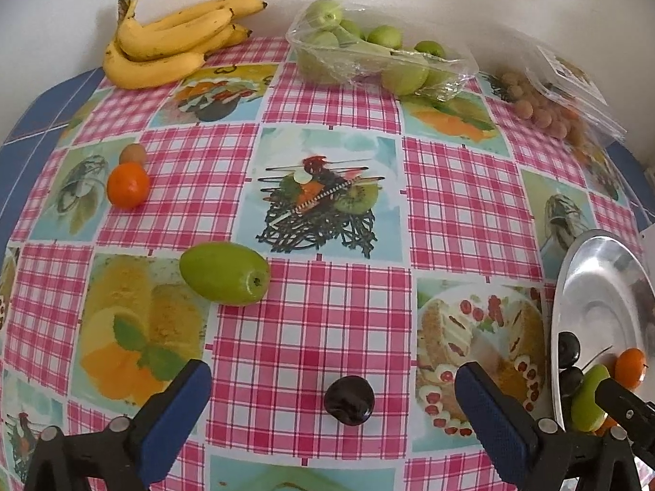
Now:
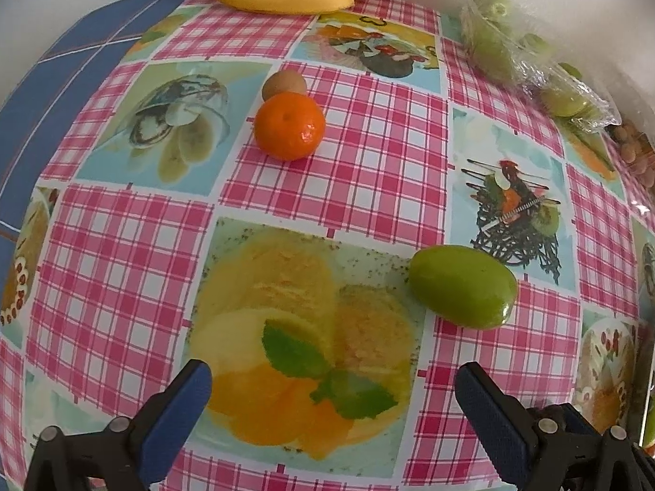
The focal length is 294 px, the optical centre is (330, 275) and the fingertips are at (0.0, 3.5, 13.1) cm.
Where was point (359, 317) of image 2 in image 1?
[164, 306]
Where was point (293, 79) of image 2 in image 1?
[133, 151]
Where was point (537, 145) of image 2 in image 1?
[360, 130]
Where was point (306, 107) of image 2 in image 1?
[130, 171]
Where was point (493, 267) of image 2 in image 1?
[232, 252]
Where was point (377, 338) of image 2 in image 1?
[175, 320]
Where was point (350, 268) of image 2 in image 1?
[160, 274]
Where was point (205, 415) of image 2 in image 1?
[86, 379]
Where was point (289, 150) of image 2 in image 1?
[125, 203]
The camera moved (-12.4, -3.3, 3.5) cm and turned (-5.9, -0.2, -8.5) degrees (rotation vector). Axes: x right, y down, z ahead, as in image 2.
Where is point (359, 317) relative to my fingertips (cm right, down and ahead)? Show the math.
Match in image 1: (164, 306)
Lens distortion: too large to triangulate
Estimated depth ≈ 13.7 cm
Right of the camera = (x - centre x) × depth / focal length = (359 - 330) × 13.7 / 294 = 1.4 cm
Down from the camera = (y - centre y) × depth / focal length = (317 - 275) × 13.7 / 294 = 2.0 cm
From the fingertips = (right, down, depth) - fingertips = (1.4, 2.0, 13.7) - (0.0, 3.5, 13.1) = (1.4, -1.5, 0.6) cm
Between the fingers? maybe
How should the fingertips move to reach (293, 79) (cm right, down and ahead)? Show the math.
Match in image 1: (133, 151)
Lens distortion: too large to triangulate
Estimated depth ≈ 13.9 cm
Right of the camera ≈ -2.1 cm
Down from the camera ≈ -11.1 cm
From the fingertips = (right, down, depth) - fingertips = (-2.1, -11.1, 13.9) - (0.0, 3.5, 13.1) = (-2.1, -14.6, 0.8) cm
Between the fingers? no
